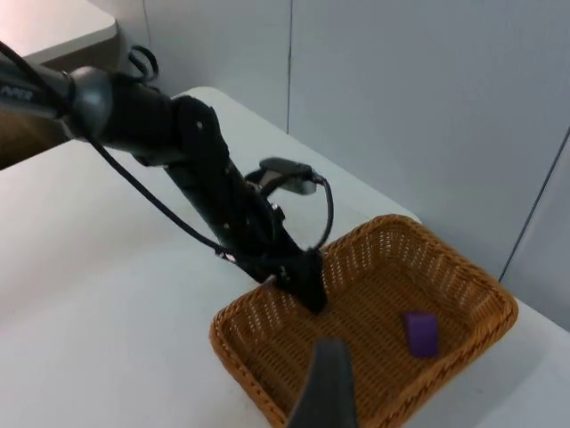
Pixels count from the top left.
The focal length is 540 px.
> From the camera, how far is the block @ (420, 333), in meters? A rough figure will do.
0.61
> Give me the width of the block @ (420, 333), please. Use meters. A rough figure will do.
0.04
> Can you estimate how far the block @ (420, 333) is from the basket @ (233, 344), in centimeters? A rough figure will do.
21
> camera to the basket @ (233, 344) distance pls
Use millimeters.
586
